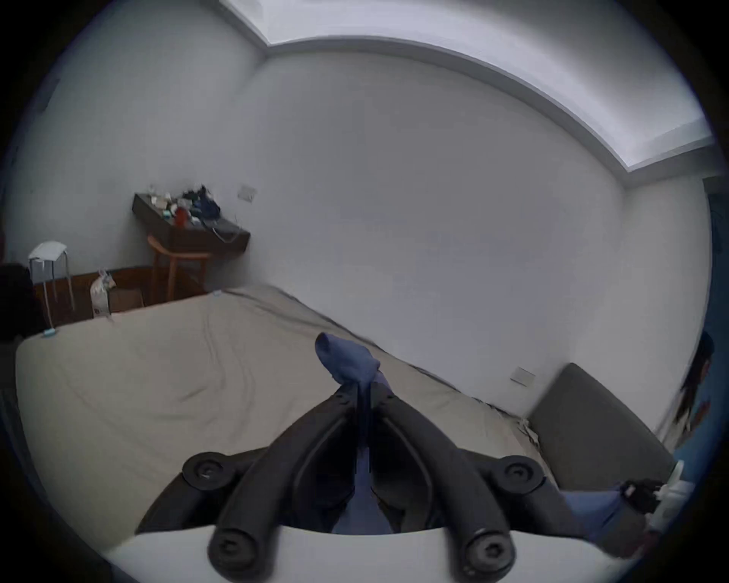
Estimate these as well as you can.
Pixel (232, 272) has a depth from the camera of 140.7 centimetres.
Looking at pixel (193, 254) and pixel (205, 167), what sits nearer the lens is pixel (193, 254).
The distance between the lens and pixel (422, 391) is 97.3 centimetres.
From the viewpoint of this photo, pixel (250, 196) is 127.9 centimetres away.
